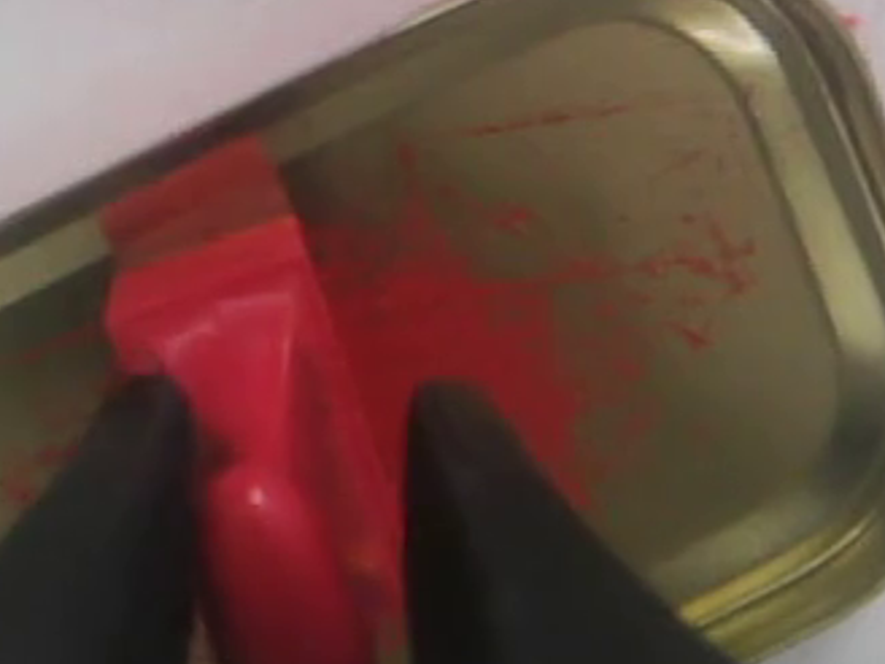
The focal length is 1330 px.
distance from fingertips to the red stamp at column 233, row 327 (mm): 20
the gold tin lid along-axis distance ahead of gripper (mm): 45
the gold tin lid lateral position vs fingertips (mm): right by 53
